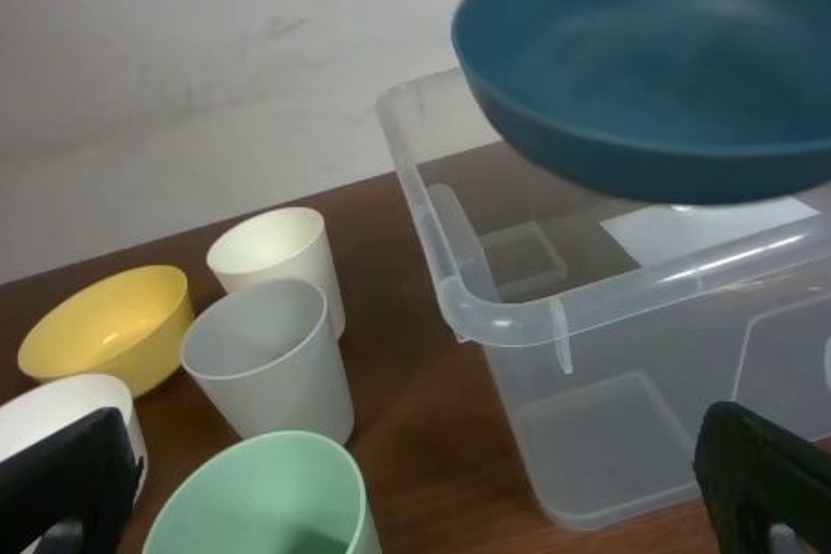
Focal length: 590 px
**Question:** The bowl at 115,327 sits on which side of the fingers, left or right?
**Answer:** To center on the bowl at 115,327, the arm must translate left.

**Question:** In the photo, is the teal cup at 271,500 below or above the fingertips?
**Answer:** The teal cup at 271,500 appears below the fingertips in the photo.

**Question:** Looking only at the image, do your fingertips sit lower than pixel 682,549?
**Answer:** No.

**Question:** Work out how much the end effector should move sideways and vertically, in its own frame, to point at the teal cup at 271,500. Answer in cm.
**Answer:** To line the gripper up with the teal cup at 271,500 in its own frame, it should move 6 cm left and 13 cm down.

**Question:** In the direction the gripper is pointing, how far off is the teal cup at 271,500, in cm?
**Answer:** Along the tool axis, the teal cup at 271,500 sits beyond the tool tip by 9 cm.

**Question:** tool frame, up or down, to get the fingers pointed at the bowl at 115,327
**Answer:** To aim directly at the bowl at 115,327, the end effector must shift, in its own frame, down.

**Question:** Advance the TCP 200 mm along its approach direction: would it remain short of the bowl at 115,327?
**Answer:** Yes

